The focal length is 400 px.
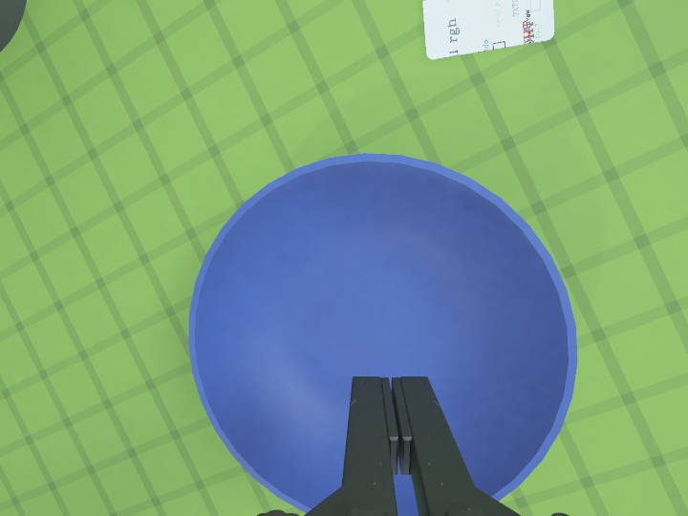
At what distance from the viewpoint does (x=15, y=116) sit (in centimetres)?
22.4

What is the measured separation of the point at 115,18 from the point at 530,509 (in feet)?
1.069

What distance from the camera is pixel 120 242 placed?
220mm

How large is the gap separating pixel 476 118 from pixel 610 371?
0.130 m

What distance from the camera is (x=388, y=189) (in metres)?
0.169

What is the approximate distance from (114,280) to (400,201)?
166 millimetres

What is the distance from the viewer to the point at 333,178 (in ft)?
0.534

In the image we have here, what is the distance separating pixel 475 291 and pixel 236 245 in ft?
0.355

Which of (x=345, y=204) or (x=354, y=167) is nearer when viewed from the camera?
(x=354, y=167)

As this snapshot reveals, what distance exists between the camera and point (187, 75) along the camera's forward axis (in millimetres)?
203

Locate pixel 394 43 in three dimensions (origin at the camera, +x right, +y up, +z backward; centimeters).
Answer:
(2.3, 9.9, -18.4)

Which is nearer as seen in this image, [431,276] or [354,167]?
[354,167]

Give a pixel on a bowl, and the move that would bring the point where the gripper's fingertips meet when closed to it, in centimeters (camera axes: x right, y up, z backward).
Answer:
[382, 309], offset (0.6, 1.2, -8.3)

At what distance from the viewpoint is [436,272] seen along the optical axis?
0.187 m

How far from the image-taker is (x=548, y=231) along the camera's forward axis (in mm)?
180

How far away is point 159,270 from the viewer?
0.218 meters

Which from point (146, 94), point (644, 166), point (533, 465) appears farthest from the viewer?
point (146, 94)

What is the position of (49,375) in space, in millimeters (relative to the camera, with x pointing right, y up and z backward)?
(-177, -70, -239)
